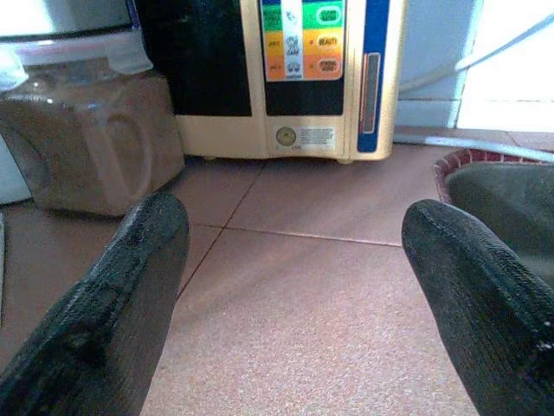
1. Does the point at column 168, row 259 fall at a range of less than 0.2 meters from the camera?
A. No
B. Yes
B.
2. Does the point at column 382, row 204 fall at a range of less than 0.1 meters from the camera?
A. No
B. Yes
A.
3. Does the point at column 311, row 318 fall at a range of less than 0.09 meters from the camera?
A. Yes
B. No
B.
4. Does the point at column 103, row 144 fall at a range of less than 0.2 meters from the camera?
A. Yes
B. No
B.
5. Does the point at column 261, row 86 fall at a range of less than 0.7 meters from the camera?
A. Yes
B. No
A.
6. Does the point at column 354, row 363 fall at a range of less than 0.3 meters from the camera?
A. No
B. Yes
B.
